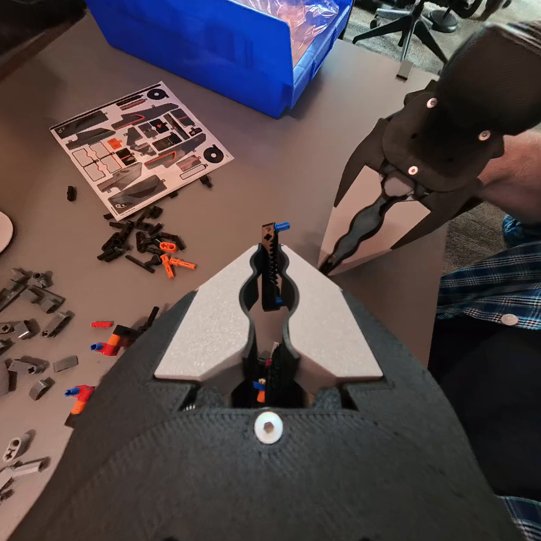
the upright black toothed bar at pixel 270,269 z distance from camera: 13.7 cm
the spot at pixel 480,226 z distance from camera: 122.4 cm
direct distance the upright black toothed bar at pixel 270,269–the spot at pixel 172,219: 16.3 cm
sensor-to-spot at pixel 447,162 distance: 16.2 cm
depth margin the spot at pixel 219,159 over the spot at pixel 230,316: 19.4 cm
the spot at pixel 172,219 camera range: 24.7 cm
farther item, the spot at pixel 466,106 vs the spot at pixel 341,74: the spot at pixel 341,74
